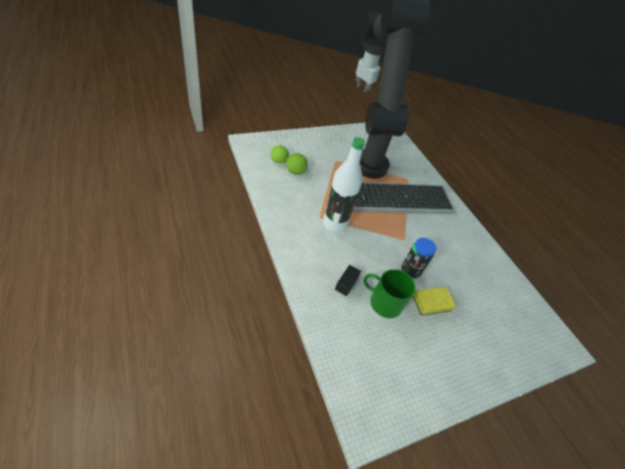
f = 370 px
How far from the camera would you say the bottle located at 345,190 is? No need to be exact.
Answer: 0.98 metres.
Can you tell how far the surface at 344,255 is from the camera? No need to be exact.
Answer: 1.06 metres.
From the camera's point of view, how much farther is the surface at 364,20 than the box located at 348,279? No need to be exact.
Answer: 0.29 metres.
How far back from the lens is the keyboard located at 402,198? No need to be exact.
Answer: 1.22 metres.
please estimate depth for the jar located at 419,257
No need to be exact.
Answer: 0.97 metres.
Out of the surface at 408,291 and the surface at 367,123, which one is the farther away?
Answer: The surface at 367,123.
I'd like the distance from the camera to the surface at 424,144. No need to be exact.
Answer: 2.73 metres.
